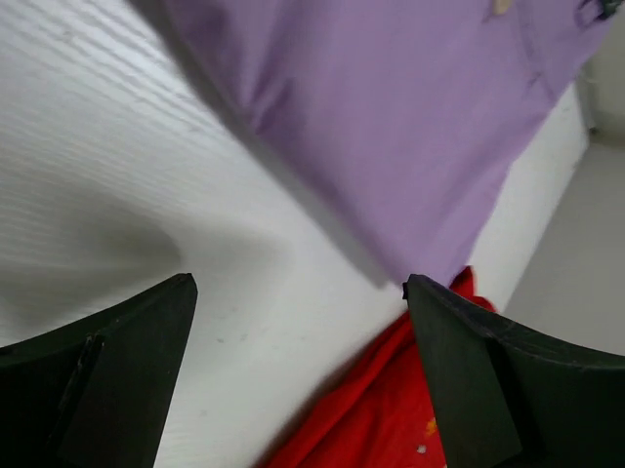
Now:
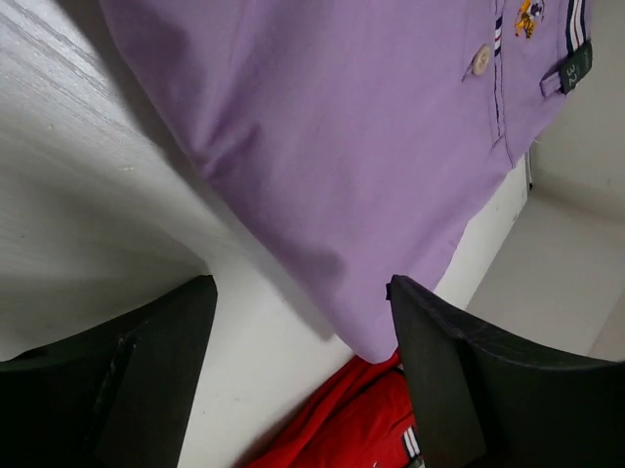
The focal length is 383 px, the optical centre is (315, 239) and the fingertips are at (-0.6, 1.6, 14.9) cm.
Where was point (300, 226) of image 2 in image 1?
[338, 168]
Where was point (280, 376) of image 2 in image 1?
[340, 320]
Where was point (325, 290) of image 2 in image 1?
[369, 230]
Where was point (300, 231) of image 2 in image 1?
[338, 173]
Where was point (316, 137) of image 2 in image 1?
[344, 88]
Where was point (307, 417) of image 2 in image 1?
[369, 360]
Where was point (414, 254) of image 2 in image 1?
[452, 197]
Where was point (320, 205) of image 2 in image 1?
[354, 148]
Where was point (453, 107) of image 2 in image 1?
[478, 49]
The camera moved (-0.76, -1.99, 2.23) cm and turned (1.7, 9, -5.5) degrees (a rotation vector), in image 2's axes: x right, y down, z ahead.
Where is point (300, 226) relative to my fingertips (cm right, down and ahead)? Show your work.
Same point in image 1: (338, 168)
Lens distortion: small
Without the rotation = (338, 168) rotated by (-1.7, -9, 5.5) degrees = (284, 179)
Parallax in y = 179 - 226 = -47 px
Pixels from centre = 179 - 239 = -60 px
Depth = (focal length × move down - pixels from centre × move ahead) / parallax = (383 × (-1.99) - (-60) × 2.23) / (-47) = (-762.17 - (-133.8)) / (-47) = -628.37 / (-47) = 13.4 cm
Right of the camera = (x - centre x) × depth / focal length = (300 - 315) × 13.4 / 383 = -0.5 cm
Down from the camera = (y - centre y) × depth / focal length = (226 - 239) × 13.4 / 383 = -0.5 cm
From the fingertips = (right, down, depth) - fingertips = (-0.5, -0.5, 13.4) - (-0.6, 1.6, 14.9) = (0.1, -2.1, -1.5) cm
Would closing now pinch that exact spot? no
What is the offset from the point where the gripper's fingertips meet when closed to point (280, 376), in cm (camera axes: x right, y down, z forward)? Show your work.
Same point in image 1: (340, 320)
Lens distortion: small
Without the rotation = (340, 320) rotated by (-1.7, -9, 5.5) degrees = (271, 331)
Parallax in y = 331 - 376 = -45 px
Pixels from centre = 331 - 239 = 92 px
Depth = (focal length × move down - pixels from centre × move ahead) / parallax = (383 × (-1.99) - 92 × 2.23) / (-45) = (-762.17 - 205.16) / (-45) = -967.33 / (-45) = 21.5 cm
Right of the camera = (x - centre x) × depth / focal length = (280 - 315) × 21.5 / 383 = -2.0 cm
Down from the camera = (y - centre y) × depth / focal length = (376 - 239) × 21.5 / 383 = 7.7 cm
From the fingertips = (right, down, depth) - fingertips = (-2.0, 7.7, 21.5) - (-0.6, 1.6, 14.9) = (-1.4, 6.1, 6.6) cm
Would closing now pinch that exact spot? no
